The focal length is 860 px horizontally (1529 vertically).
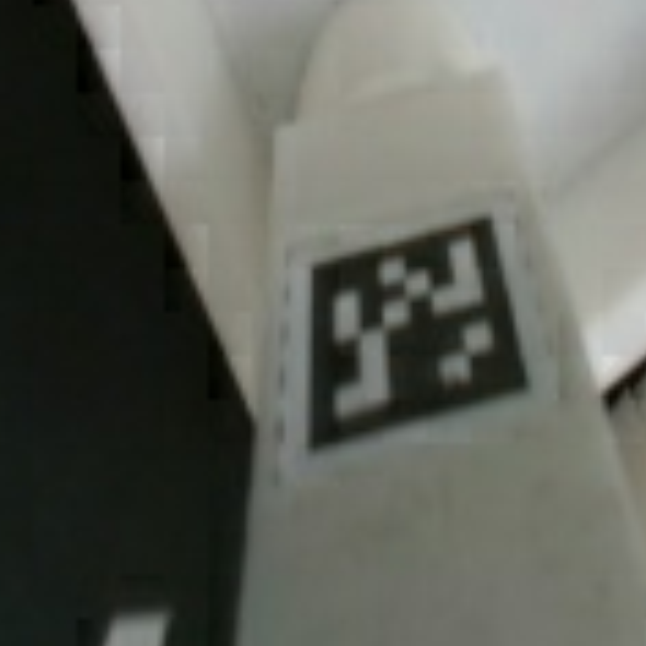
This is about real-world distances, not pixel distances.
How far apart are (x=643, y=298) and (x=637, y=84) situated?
0.024 meters

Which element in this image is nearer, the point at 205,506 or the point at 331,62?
the point at 331,62

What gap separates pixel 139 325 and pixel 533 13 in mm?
73

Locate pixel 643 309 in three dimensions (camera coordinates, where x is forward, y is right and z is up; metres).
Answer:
(0.125, 0.047, 0.001)

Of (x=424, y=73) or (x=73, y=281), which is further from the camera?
(x=73, y=281)

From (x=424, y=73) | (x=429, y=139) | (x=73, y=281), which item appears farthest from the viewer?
(x=73, y=281)

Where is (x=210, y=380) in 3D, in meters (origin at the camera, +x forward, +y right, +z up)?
(0.155, -0.020, -0.006)

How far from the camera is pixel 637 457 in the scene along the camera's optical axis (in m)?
0.151

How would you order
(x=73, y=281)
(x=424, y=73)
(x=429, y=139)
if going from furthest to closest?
(x=73, y=281) → (x=424, y=73) → (x=429, y=139)

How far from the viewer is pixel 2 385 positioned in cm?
15.6

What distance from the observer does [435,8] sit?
0.435ft

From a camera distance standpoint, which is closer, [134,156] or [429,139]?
[429,139]

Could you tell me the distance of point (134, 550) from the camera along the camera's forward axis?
166mm

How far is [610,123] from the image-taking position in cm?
14.0

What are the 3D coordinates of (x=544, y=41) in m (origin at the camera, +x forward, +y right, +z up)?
(0.136, 0.036, 0.026)

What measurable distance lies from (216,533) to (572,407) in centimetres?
9.7

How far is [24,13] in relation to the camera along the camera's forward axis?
5.39 inches

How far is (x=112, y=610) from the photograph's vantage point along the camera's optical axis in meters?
0.170

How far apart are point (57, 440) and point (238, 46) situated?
2.12 inches

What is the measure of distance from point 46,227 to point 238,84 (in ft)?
0.116

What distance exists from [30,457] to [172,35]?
6.1 cm

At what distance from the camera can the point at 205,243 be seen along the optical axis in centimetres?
12.1

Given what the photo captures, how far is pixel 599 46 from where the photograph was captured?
0.136 m
